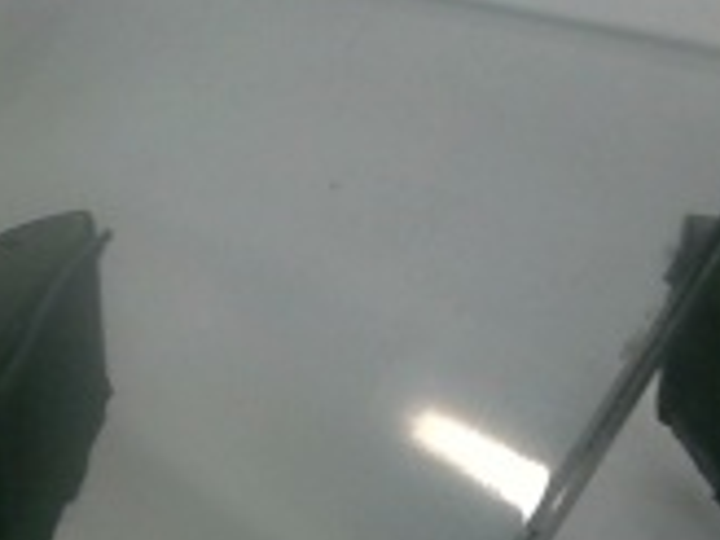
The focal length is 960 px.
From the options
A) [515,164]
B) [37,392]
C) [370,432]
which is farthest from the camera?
[515,164]

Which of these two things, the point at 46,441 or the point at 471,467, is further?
the point at 471,467

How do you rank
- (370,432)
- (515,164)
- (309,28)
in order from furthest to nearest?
1. (309,28)
2. (515,164)
3. (370,432)

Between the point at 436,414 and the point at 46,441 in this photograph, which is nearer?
the point at 46,441

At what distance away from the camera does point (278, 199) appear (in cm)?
16.0

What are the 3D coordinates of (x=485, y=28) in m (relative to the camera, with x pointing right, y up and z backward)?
(0.021, 0.041, -0.163)

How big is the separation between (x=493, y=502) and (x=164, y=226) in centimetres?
8.0

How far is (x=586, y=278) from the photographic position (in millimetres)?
125

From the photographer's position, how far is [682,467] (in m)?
0.11

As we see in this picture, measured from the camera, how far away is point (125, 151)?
0.600 ft

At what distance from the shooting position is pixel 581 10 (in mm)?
157

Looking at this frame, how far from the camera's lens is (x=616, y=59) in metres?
0.15

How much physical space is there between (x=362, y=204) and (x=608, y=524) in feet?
0.21

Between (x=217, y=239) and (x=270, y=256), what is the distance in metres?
0.01

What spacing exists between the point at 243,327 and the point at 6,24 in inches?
4.93

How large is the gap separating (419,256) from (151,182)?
5.9 centimetres

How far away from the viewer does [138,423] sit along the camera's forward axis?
0.462 feet

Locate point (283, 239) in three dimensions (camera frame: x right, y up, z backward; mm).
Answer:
(-13, 5, -155)

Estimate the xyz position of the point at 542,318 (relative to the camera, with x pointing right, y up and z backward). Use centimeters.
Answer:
(2.4, -0.6, -12.7)

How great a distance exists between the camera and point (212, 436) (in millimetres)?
132

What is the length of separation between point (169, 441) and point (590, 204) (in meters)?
0.07

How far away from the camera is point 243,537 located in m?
0.12
